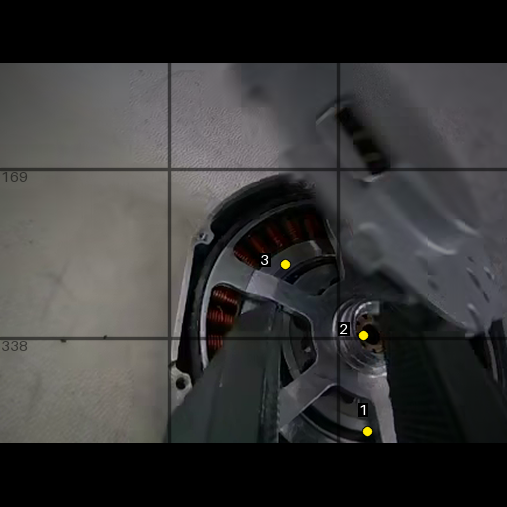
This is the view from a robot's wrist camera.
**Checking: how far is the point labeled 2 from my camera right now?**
113 millimeters

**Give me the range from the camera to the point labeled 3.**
122 millimeters

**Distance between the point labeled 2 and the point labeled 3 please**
28 millimeters

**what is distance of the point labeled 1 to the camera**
108 millimeters

